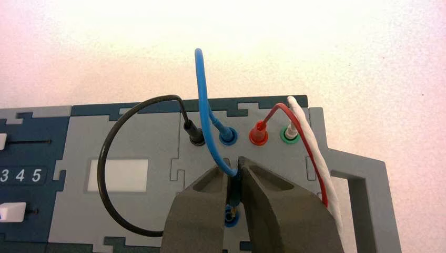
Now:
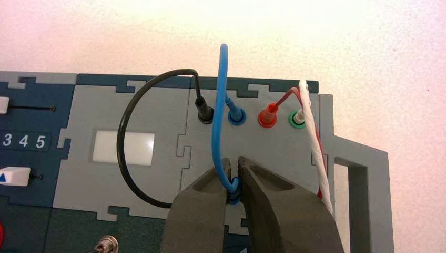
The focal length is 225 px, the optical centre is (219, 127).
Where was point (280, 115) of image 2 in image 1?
[270, 131]
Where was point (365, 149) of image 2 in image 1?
[361, 160]
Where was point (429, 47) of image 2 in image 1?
[418, 52]
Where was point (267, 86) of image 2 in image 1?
[256, 104]
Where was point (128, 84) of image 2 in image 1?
[120, 112]
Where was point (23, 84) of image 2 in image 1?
[21, 120]
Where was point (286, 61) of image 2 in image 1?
[277, 77]
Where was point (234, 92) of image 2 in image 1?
[224, 112]
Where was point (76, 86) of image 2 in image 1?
[71, 117]
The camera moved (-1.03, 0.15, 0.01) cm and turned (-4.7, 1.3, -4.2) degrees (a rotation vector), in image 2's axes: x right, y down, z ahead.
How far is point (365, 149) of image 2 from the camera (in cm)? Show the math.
In image 1: (361, 160)
Lens distortion: small
Corrected for the turn = (361, 160) rotated by (4.7, -1.3, 4.2) degrees = (351, 151)
Parallax in x = 351 − 365 = -14 px
Pixels from centre = 351 − 219 = 132 px
Depth = (focal length × move right − pixels from centre × move ahead) / parallax = (225 × (-1.03) − 132 × 0.01) / (-14) = (-231.75 − 1.32) / (-14) = -233.07 / (-14) = 16.6 cm
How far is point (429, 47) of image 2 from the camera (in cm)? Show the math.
In image 1: (418, 52)
Lens distortion: small
Corrected for the turn = (418, 52) rotated by (4.7, -1.3, 4.2) degrees = (420, 48)
Parallax in x = 420 − 429 = -9 px, too small to triangulate
Depth by eye ≈ 25.7 cm
